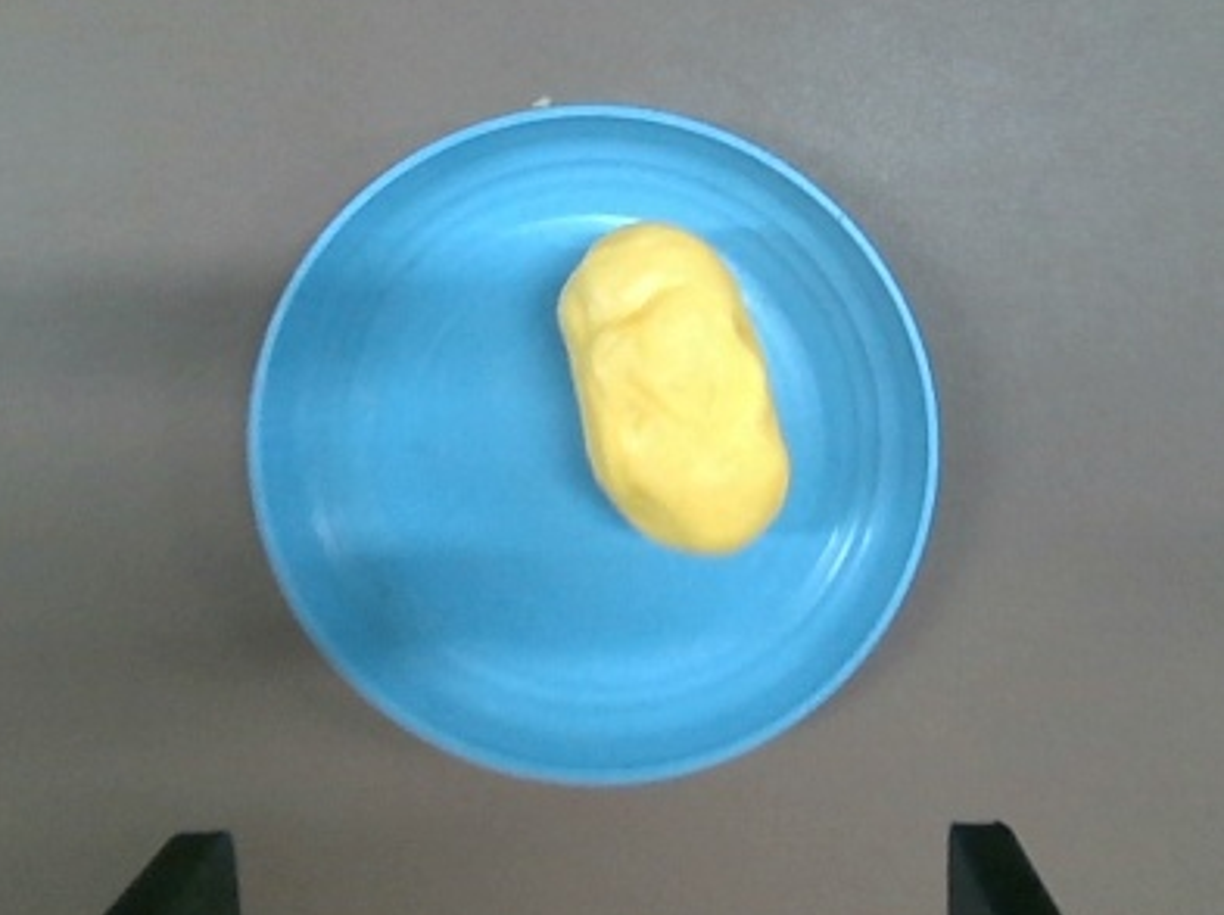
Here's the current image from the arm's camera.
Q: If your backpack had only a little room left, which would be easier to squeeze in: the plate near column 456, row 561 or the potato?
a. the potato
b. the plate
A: a.
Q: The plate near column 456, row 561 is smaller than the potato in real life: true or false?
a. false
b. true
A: a.
